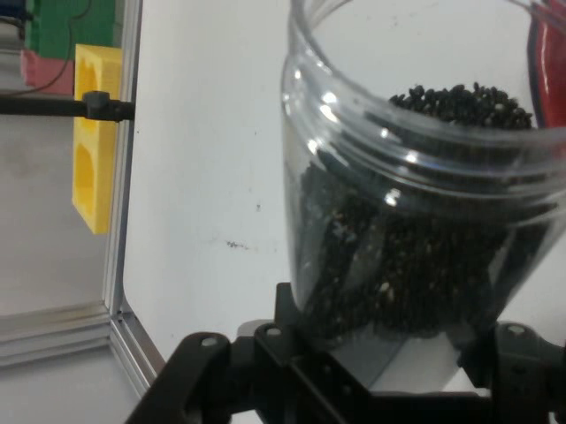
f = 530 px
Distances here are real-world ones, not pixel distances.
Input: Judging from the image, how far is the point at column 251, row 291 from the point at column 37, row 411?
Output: about 482 mm
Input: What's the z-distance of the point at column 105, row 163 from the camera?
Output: about 858 mm
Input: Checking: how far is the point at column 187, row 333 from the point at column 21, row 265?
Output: about 643 mm
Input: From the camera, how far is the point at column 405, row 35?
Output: about 311 mm
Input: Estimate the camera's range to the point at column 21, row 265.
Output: about 1095 mm
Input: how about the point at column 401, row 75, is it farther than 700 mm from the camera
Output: no
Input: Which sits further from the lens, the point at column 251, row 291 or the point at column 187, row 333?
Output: the point at column 187, row 333
